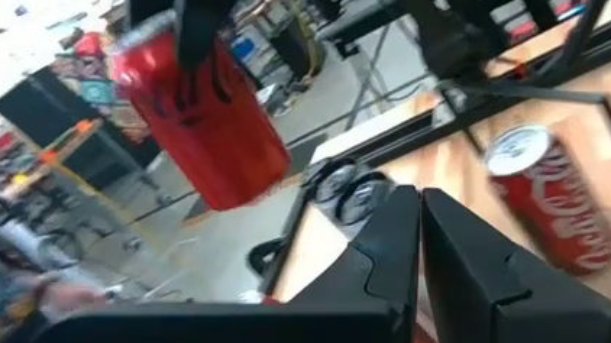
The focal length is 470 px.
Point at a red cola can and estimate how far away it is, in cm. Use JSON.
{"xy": [196, 104], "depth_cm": 26.2}
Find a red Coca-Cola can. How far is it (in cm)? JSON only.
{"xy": [540, 185], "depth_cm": 32.7}
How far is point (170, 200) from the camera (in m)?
4.32
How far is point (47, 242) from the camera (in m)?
3.12
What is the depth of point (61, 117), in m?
4.82
